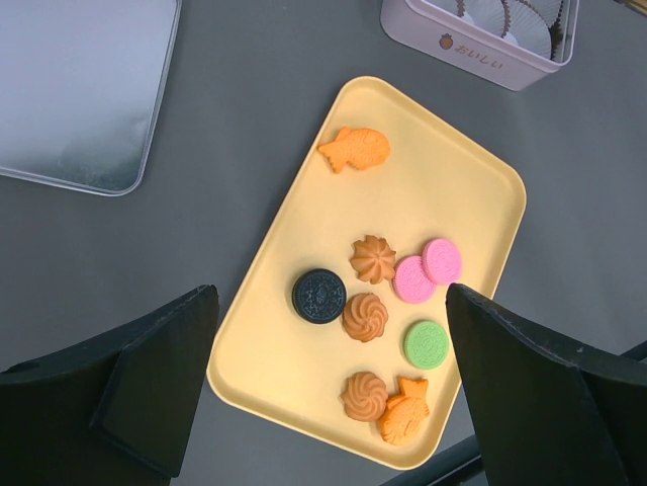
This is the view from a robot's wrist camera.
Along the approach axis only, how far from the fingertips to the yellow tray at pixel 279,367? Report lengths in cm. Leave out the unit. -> 5.0
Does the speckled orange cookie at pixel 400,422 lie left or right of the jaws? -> right
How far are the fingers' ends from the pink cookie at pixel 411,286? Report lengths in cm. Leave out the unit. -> 22.4
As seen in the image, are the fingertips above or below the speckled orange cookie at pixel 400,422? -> above
